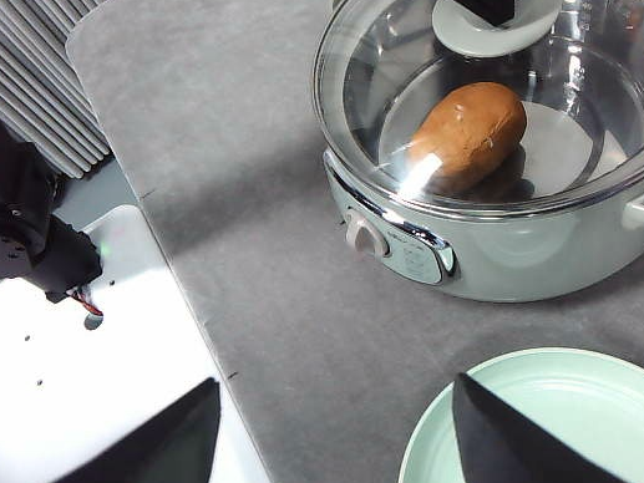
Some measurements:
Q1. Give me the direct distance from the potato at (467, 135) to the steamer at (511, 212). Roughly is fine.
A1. 9 cm

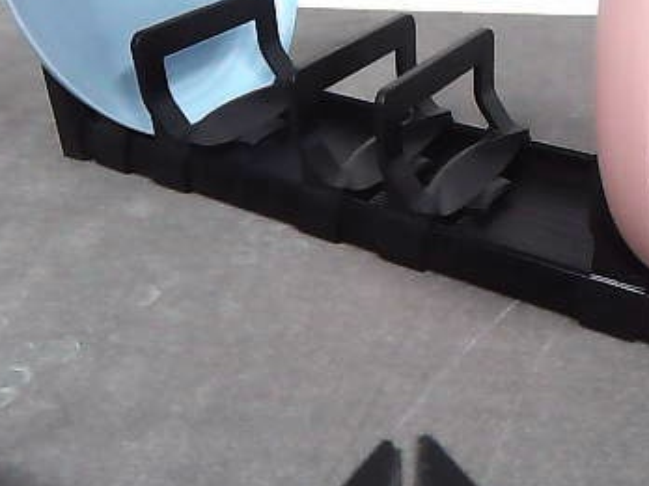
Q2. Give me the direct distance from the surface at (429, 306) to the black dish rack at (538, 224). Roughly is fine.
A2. 8 cm

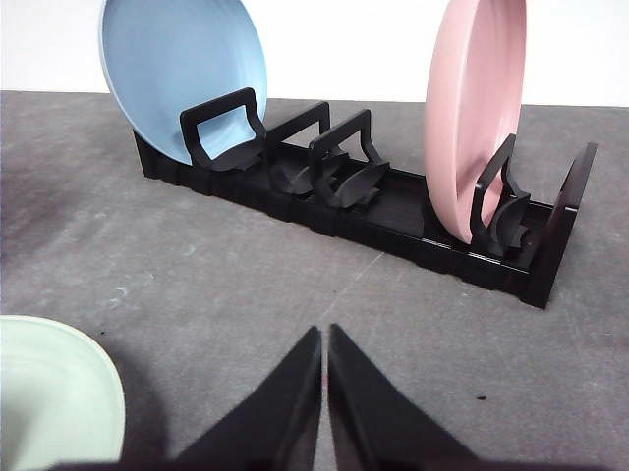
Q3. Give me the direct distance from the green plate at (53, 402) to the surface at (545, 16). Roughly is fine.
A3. 69 cm

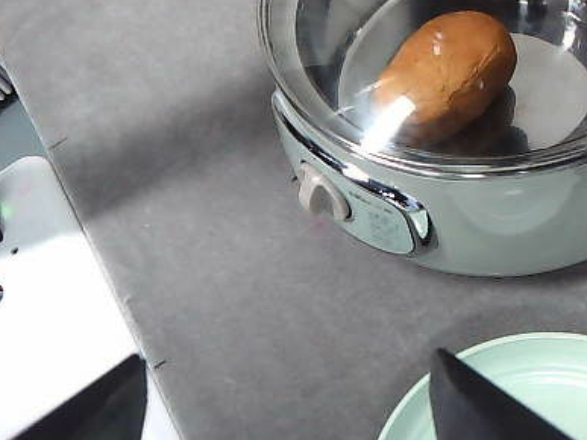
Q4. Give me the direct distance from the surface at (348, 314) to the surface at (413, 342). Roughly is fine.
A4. 4 cm

